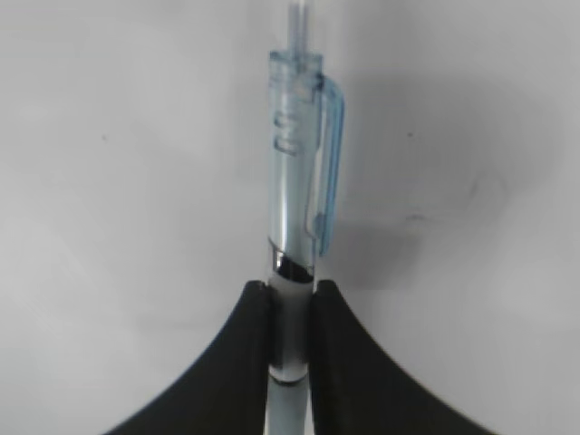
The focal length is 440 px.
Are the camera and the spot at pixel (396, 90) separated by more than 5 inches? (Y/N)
N.
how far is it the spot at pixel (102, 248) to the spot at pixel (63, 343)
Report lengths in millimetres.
Around 46 millimetres.
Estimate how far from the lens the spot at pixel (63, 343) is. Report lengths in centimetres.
Around 15 centimetres.
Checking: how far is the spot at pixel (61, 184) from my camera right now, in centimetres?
Around 12 centimetres.
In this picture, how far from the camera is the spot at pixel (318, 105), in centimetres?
Around 10 centimetres.
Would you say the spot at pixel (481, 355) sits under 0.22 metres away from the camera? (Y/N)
Y.
